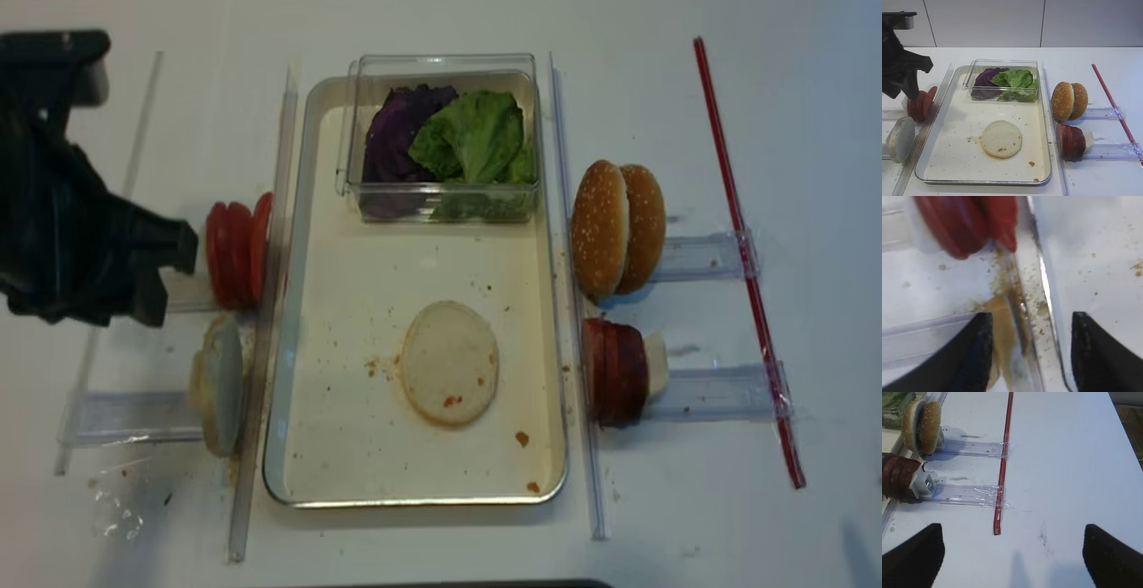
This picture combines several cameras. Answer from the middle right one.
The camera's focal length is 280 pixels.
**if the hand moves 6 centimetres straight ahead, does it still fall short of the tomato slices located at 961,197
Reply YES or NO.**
YES

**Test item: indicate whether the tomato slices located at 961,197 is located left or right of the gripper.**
left

